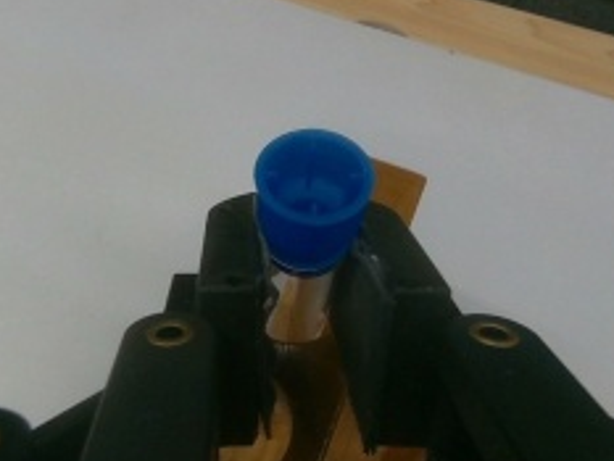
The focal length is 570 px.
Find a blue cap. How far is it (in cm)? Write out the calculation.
Location: (314, 169)
Endpoints: (314, 130), (314, 272)
Apparent size = 272 - 130 = 142 px
Physical size ≈ 2.1 cm
Depth = focal length * physical size / apparent size = 570 * 2.1 / 142 = 8.4 cm
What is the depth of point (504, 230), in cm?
23.6
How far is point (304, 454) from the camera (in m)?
0.08
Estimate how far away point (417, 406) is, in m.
0.08
